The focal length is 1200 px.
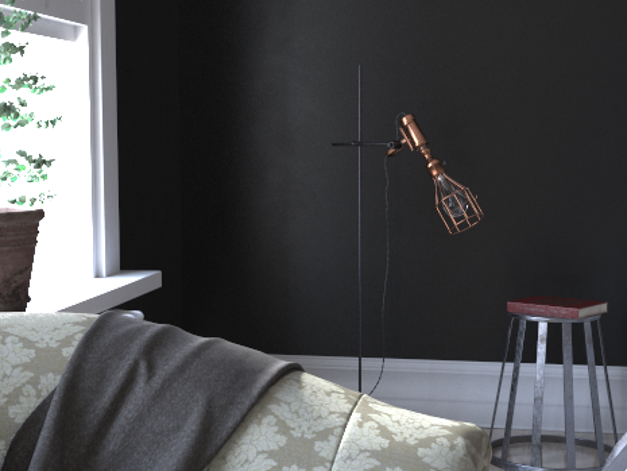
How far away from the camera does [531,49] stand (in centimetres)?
592

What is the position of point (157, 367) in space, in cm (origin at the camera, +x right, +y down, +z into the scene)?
(-28, 24, 215)

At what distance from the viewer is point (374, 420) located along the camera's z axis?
2.16 m

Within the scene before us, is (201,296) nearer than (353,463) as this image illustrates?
No

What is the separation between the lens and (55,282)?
455 centimetres

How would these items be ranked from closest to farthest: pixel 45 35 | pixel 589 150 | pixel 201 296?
pixel 45 35 < pixel 589 150 < pixel 201 296

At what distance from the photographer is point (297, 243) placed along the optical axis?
619 centimetres

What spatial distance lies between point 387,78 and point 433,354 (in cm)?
141

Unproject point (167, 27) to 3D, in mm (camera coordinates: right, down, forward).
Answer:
(-738, -1051, 6029)

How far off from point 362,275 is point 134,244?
49.6 inches

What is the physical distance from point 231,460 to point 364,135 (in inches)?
162

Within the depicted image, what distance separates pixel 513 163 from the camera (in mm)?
5977

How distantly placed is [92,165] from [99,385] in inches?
105

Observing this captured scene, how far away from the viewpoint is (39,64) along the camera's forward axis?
474 cm

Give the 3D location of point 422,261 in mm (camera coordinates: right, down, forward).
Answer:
(547, 130, 6091)

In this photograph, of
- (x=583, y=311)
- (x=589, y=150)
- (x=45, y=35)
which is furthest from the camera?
(x=589, y=150)

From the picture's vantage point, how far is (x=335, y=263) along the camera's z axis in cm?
617

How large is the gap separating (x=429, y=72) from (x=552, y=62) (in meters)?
0.59

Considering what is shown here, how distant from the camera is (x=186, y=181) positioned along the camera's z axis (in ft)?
20.6

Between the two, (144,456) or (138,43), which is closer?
(144,456)

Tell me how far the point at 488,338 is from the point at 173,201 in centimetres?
174

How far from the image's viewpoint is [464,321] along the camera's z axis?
6083mm

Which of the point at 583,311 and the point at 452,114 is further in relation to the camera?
the point at 452,114
